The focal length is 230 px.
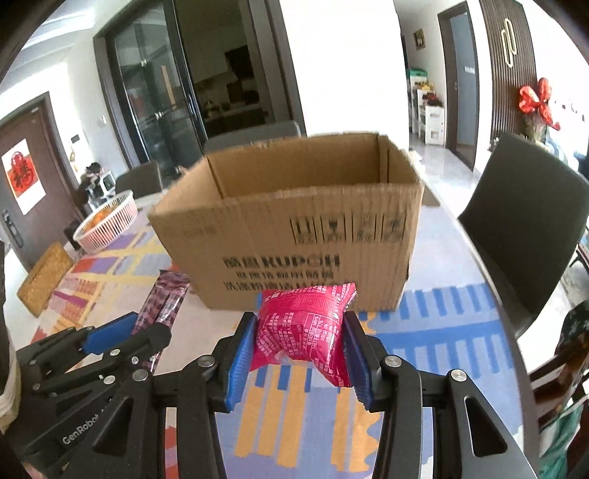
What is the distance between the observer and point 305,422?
0.510 ft

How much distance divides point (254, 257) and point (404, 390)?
16.0cm

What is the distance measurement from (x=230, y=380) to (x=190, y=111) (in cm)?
176.3

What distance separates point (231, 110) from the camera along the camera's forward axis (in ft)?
10.370

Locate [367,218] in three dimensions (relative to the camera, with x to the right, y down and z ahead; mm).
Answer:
(50, -14, 152)

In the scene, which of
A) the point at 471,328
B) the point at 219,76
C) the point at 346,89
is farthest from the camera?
the point at 219,76

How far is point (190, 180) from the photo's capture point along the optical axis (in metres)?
0.254

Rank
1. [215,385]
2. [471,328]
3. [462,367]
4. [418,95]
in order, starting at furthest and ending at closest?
[418,95]
[471,328]
[462,367]
[215,385]

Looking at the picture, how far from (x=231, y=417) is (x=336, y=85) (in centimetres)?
138.2

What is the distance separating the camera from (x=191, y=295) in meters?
0.304

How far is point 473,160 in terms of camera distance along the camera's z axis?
2.157 metres

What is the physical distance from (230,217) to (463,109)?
11.775 ft

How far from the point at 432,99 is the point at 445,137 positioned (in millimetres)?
613

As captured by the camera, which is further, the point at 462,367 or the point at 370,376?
the point at 462,367

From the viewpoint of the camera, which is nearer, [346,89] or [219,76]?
[346,89]

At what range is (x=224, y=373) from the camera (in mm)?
66

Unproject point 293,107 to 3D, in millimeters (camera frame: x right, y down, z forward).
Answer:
(-12, -763, 1175)

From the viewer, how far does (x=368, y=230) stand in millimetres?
159

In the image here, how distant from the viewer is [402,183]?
0.611ft

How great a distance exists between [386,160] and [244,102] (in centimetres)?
380.0

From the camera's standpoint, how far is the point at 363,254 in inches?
6.90

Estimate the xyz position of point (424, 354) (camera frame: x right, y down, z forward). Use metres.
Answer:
(0.128, 0.111, 0.180)

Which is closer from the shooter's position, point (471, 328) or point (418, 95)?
point (471, 328)
